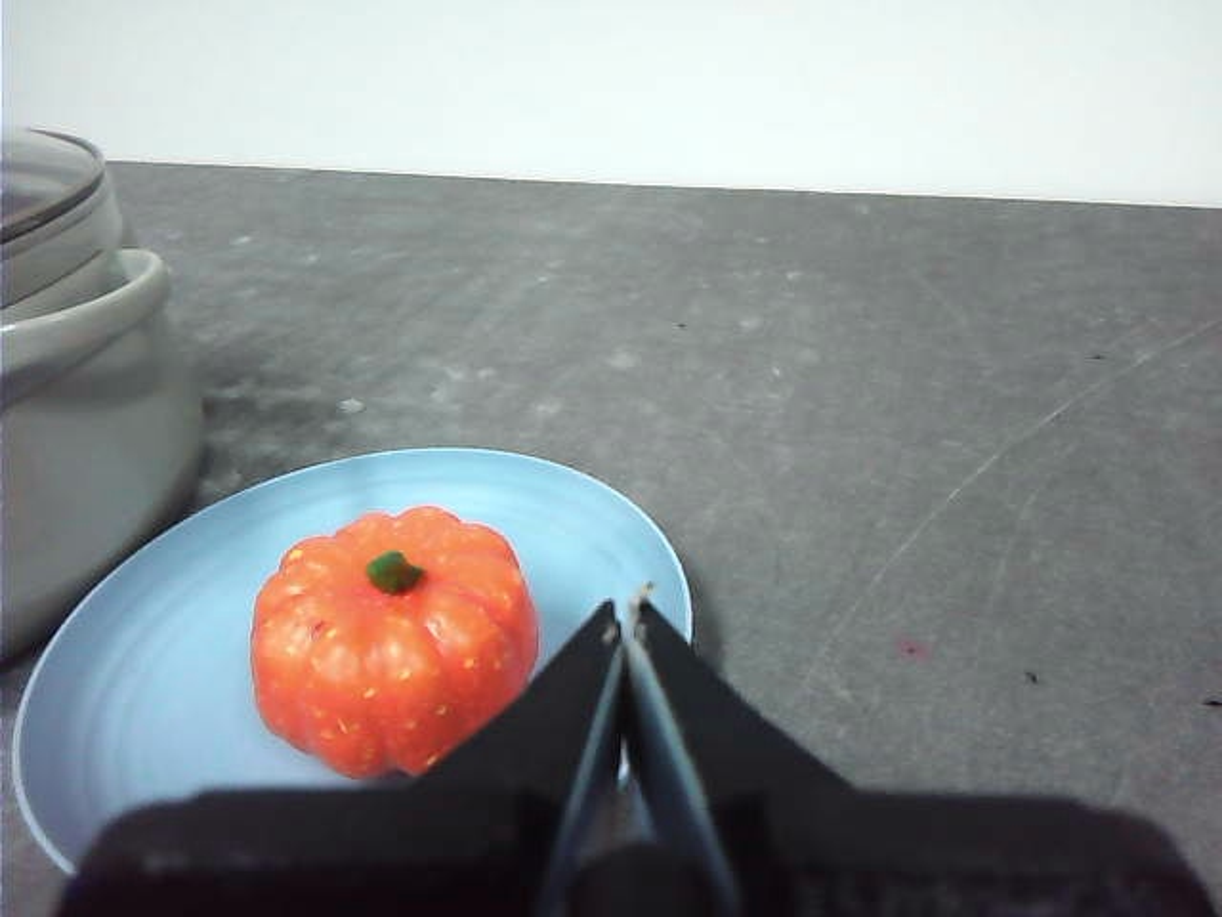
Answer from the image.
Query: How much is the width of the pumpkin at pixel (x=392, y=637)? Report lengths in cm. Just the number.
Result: 7.7
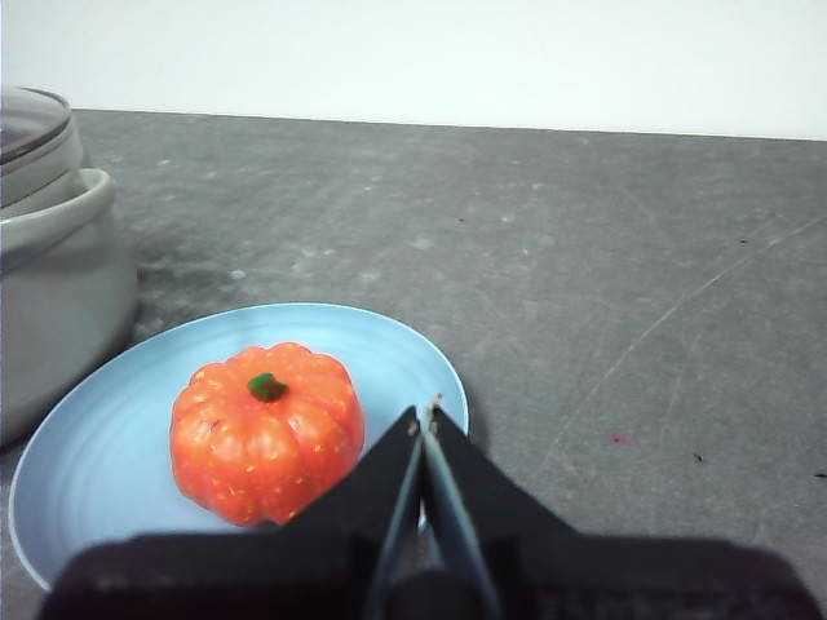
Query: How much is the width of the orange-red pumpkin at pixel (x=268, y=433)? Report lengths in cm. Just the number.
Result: 7.6
